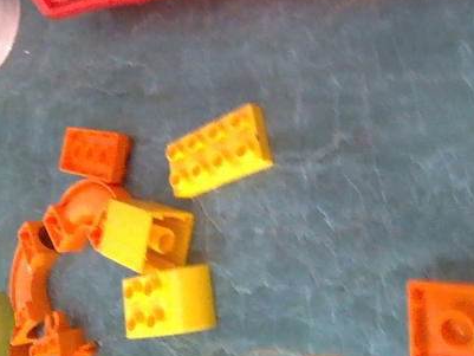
In a depth image where larger numbers mean farther from the camera, which would have the larger value, the yellow brick located at 225,150 or the orange square brick located at 443,308?
A: the yellow brick
B: the orange square brick
A
Which side of centre would the orange square brick located at 443,308 appear on in a copy of this photo wrongly mirrored left-to-right twice, left or right?
A: left
B: right
B
Would shifting the orange square brick located at 443,308 a little to the right in the picture bring it closer to the yellow brick located at 225,150 there?
A: no
B: yes
A
With only the camera's flash lighting them and equally reflective surfaces, which should I tell someone will look brighter, the yellow brick located at 225,150 or the orange square brick located at 443,308?
A: the orange square brick
B: the yellow brick
A
If you slide a card upward over the picture from the bottom, which of the orange square brick located at 443,308 or the yellow brick located at 225,150 disappears later?
A: the orange square brick
B: the yellow brick
B
